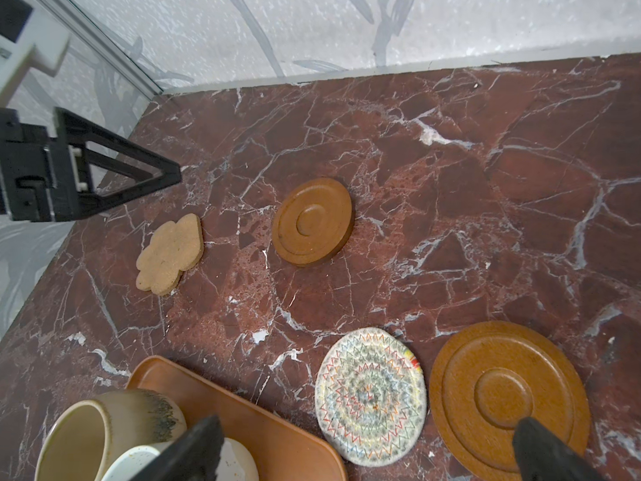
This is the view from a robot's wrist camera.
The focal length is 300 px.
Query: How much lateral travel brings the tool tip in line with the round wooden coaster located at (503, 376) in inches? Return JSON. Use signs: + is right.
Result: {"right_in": 4.4}
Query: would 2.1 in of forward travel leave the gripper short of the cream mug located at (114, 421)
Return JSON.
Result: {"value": true}
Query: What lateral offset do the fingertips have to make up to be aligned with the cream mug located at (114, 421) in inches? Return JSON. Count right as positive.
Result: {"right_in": -8.2}
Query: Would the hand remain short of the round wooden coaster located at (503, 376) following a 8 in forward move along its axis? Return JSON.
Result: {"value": false}
